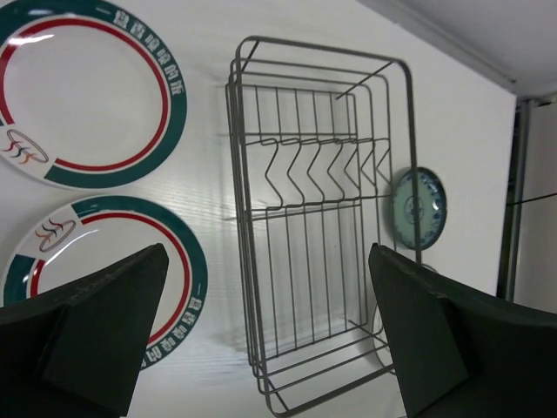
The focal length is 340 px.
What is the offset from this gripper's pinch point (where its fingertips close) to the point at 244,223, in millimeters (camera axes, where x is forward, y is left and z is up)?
(247, 37, 2)

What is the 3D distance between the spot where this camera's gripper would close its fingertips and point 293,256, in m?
0.35

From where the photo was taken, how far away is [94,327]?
0.299ft

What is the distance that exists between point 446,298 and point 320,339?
1.540 ft

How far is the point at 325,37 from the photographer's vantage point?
51.5 centimetres

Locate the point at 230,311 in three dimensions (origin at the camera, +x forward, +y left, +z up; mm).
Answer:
(451, 68, -135)

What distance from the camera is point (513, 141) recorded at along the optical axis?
0.97 meters

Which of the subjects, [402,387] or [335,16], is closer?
[402,387]

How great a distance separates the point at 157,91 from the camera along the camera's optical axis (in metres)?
0.40

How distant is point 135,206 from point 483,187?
70.0 cm

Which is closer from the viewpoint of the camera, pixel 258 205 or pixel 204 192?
pixel 204 192

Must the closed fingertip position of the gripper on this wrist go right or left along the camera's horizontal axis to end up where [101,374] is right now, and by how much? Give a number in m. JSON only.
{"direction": "left", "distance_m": 0.044}

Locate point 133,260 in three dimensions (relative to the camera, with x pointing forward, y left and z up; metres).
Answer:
(0.121, 0.053, -0.018)

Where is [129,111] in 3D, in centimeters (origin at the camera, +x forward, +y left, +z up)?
(38.2, 17.2, 11.0)

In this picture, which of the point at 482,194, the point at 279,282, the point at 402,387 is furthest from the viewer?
the point at 482,194

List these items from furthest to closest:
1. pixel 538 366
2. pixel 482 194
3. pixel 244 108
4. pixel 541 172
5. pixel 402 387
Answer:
pixel 541 172 → pixel 482 194 → pixel 244 108 → pixel 402 387 → pixel 538 366

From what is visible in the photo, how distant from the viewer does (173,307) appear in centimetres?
41.1

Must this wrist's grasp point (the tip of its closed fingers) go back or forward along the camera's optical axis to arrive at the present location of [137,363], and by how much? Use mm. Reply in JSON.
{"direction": "back", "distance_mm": 31}

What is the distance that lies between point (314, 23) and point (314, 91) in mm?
103

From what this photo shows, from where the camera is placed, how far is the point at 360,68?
554 millimetres

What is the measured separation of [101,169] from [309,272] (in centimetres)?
30.8

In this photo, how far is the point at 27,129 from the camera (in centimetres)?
33.8

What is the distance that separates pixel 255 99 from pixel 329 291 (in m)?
0.30

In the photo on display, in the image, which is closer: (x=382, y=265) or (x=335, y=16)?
(x=382, y=265)

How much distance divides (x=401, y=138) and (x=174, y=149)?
0.40 m

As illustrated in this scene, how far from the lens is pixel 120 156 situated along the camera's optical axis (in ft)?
1.24

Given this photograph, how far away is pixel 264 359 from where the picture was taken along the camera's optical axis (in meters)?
0.37
